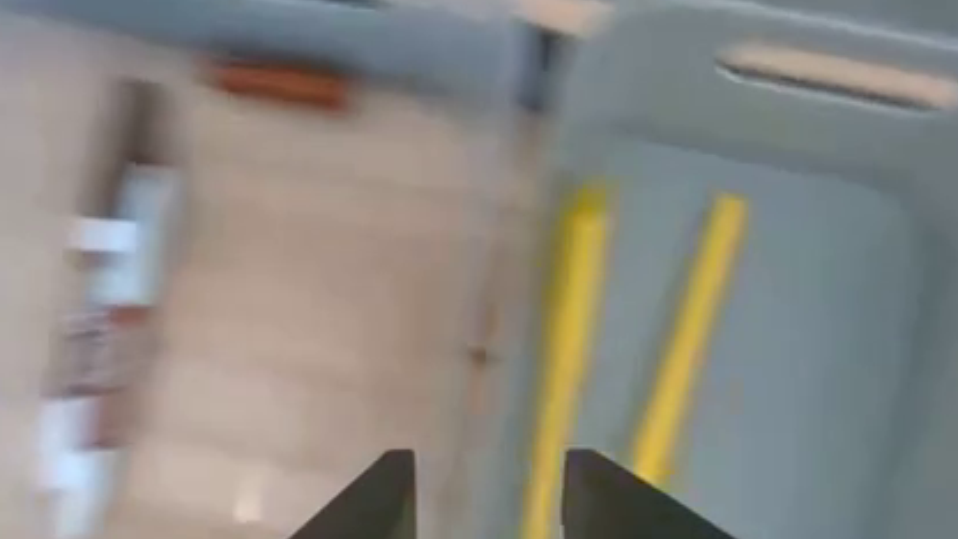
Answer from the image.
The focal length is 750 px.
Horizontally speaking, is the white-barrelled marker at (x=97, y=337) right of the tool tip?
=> nope
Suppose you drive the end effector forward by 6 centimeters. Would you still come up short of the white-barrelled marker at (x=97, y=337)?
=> yep
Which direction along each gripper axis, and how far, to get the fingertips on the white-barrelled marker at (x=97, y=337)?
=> left by 11.8 centimeters / down by 2.5 centimeters / forward by 13.4 centimeters
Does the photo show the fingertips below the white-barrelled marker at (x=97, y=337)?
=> yep
